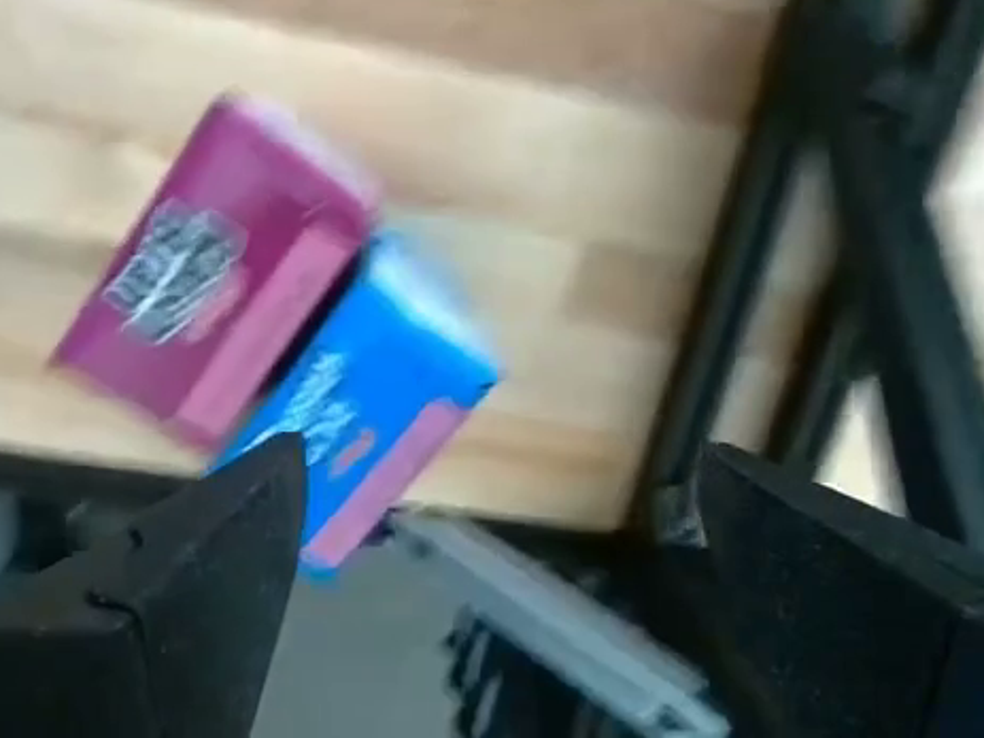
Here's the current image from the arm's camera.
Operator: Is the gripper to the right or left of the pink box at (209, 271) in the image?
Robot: Right
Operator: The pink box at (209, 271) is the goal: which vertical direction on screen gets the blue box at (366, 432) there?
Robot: Up
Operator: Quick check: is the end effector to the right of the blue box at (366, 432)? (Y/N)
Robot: Y
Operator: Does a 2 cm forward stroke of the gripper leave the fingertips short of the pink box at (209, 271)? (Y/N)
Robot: Y
